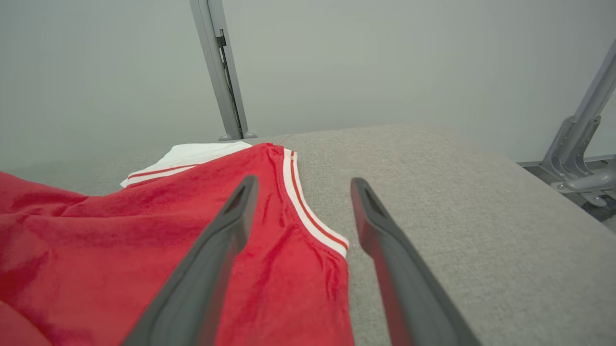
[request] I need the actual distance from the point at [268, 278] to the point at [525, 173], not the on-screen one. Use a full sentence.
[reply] A string stretched from the point at [268, 278] to the point at [525, 173] would measure 0.302 metres.
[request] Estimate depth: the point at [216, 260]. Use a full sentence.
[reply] Relative to the camera, the point at [216, 260] sits at a depth of 0.066 metres.
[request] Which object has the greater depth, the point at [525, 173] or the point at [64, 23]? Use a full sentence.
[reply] For the point at [525, 173] versus the point at [64, 23], the deeper object is the point at [64, 23].
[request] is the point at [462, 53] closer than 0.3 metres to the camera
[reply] no
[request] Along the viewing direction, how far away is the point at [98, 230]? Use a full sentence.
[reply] The z-distance from the camera to the point at [98, 230] is 0.185 metres.
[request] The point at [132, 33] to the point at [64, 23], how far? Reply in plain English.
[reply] Straight-line distance, the point at [132, 33] to the point at [64, 23]: 0.146 metres.
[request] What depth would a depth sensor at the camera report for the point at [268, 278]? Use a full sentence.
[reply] The z-distance from the camera to the point at [268, 278] is 0.159 metres.
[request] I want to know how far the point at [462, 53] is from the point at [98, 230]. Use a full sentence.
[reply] As the crow flies, the point at [462, 53] to the point at [98, 230] is 0.755 metres.
